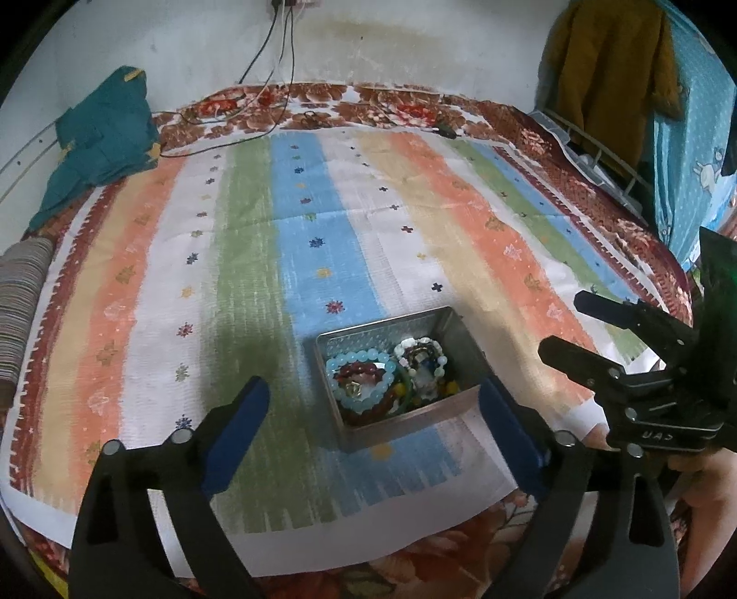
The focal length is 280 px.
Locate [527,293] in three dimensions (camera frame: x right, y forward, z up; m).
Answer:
(0.243, 0.402, 0.018)

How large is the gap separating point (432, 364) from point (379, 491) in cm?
14.7

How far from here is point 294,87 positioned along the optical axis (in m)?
0.75

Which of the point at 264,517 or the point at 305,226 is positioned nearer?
the point at 264,517

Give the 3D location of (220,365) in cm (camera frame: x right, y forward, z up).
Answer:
(-16.0, 26.1, -6.4)

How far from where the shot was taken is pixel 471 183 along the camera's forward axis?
23.42 inches

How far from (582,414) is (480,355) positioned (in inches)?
7.64

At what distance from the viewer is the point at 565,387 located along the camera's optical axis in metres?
0.30

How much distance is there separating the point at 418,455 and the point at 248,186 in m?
0.51

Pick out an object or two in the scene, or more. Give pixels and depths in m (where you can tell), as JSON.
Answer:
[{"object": "blue-green cloth", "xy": [99, 143]}, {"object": "metal box", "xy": [449, 330], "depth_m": 0.286}, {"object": "striped cloth", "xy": [258, 258], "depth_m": 0.363}]

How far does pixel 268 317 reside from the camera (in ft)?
1.02

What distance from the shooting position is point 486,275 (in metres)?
0.41

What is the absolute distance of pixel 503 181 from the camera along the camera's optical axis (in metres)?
0.66

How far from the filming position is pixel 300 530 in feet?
0.57

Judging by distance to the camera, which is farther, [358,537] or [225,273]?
[225,273]

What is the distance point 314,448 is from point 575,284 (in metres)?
0.51

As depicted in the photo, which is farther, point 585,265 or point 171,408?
point 585,265

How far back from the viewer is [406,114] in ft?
2.62
